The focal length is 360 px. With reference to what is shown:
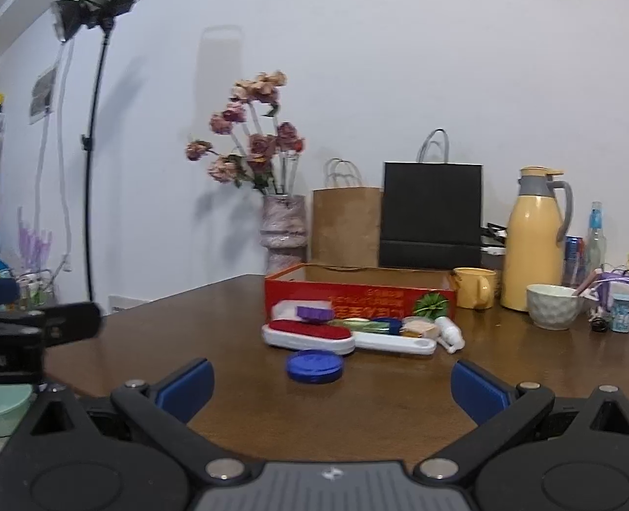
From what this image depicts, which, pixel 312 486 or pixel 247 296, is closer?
pixel 312 486

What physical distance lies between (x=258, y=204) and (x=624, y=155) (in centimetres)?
113.6

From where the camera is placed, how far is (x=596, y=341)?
1.509 feet

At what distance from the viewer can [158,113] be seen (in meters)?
1.261

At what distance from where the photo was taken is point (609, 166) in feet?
2.468

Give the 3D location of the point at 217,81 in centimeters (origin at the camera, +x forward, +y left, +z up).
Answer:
(115.7, 34.9, 61.5)

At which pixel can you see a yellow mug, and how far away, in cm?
[473,286], 70.0 cm

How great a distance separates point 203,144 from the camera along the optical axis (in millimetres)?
1009

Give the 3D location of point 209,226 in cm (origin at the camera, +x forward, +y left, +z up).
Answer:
(121.2, 36.0, 10.0)

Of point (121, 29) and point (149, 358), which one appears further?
point (121, 29)

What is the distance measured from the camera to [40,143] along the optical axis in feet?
5.308

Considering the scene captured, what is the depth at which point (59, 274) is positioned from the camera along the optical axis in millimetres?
1590

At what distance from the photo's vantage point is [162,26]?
123.4 centimetres

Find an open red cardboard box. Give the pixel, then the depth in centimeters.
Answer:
[358,297], 58.8 centimeters

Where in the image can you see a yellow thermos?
(535, 241)

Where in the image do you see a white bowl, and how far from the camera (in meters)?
(554,314), 0.527 meters

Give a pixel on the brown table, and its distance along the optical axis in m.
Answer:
(552, 363), 0.398 m

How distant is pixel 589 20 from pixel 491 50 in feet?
1.277

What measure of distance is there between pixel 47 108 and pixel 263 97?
1.721 metres

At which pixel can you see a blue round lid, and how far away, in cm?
(313,365), 39.7 cm

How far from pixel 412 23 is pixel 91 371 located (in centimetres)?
114.8

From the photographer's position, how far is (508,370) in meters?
0.390

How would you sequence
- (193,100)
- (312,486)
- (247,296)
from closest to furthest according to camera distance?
(312,486), (247,296), (193,100)
